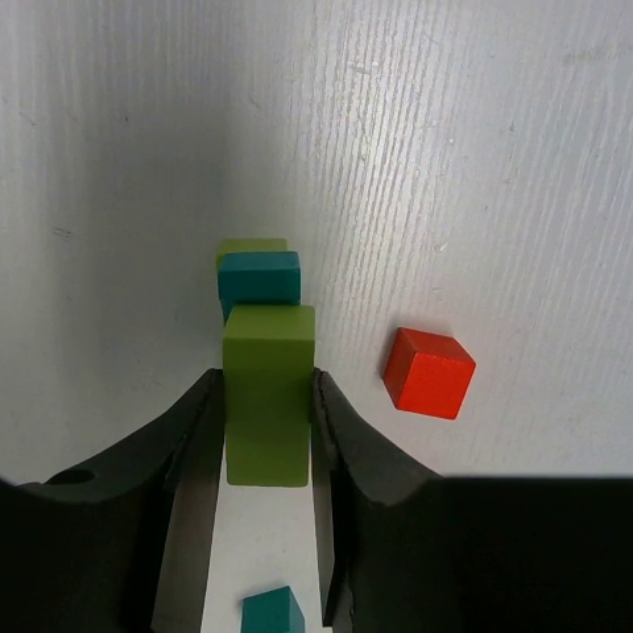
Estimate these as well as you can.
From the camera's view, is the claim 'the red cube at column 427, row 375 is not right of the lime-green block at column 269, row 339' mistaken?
yes

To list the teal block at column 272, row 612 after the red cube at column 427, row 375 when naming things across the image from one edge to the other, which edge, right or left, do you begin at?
right

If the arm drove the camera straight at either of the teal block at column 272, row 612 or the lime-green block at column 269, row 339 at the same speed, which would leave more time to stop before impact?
the teal block

